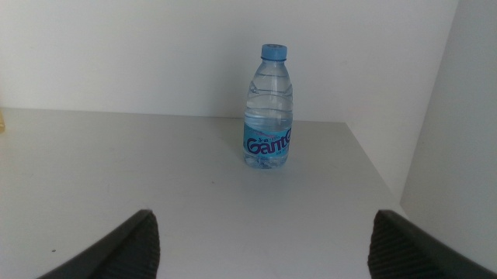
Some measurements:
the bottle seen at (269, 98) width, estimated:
6.3 cm
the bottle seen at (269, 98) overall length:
17.0 cm
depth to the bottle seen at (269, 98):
46.9 cm
